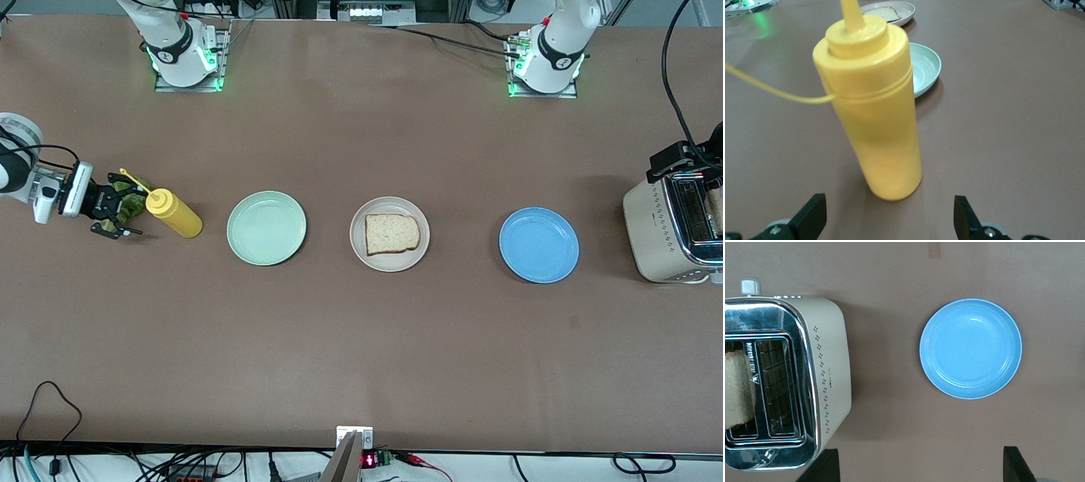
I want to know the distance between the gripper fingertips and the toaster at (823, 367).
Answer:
About 29.7 cm.
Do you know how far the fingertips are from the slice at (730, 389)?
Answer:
About 32.9 cm.
